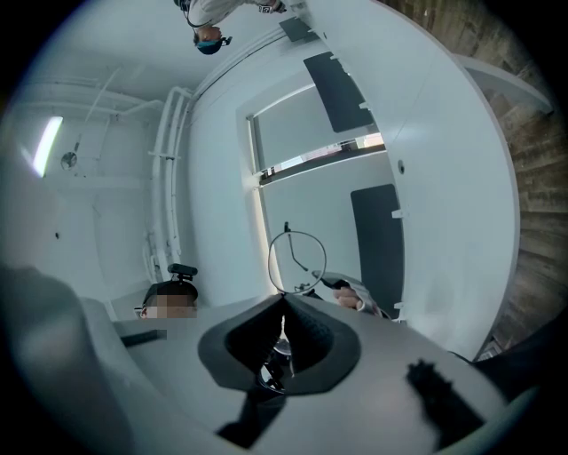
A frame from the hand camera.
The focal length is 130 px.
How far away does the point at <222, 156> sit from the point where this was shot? Roughly 109.4 centimeters.
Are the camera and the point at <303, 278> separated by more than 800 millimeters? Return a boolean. True
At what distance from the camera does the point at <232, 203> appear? Estimated at 108.0 centimeters.
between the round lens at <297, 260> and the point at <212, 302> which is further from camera the point at <212, 302>
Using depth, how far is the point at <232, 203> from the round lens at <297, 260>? They're about 72.2 centimeters apart.
